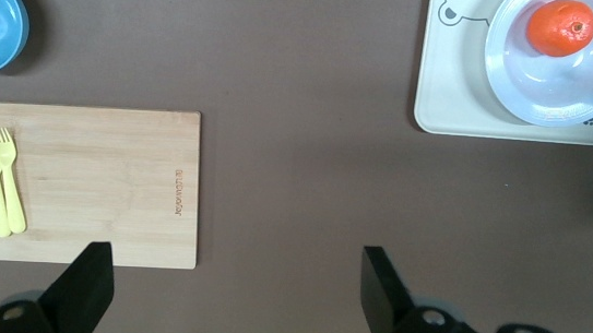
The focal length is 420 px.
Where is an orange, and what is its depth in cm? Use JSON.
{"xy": [560, 28], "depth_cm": 54.1}
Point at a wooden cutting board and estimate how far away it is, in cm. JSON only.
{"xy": [104, 175], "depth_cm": 60.7}
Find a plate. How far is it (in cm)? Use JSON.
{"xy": [548, 91], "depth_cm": 61.3}
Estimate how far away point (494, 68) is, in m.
0.60
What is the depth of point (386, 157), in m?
0.63
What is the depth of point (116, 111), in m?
0.59
